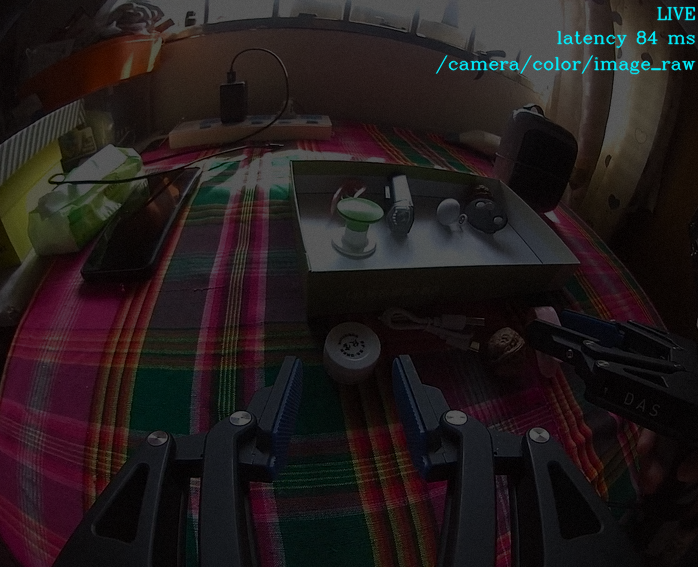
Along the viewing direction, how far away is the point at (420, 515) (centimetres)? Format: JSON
{"result_cm": 9.4}
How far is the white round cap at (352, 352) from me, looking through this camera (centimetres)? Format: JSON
{"result_cm": 13.1}
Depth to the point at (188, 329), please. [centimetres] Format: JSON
{"result_cm": 14.7}
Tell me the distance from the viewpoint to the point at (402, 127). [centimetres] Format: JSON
{"result_cm": 52.3}
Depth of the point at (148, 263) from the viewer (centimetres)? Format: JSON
{"result_cm": 16.3}
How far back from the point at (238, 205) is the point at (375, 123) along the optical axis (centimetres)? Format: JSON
{"result_cm": 28.6}
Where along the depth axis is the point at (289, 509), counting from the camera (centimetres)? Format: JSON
{"result_cm": 9.2}
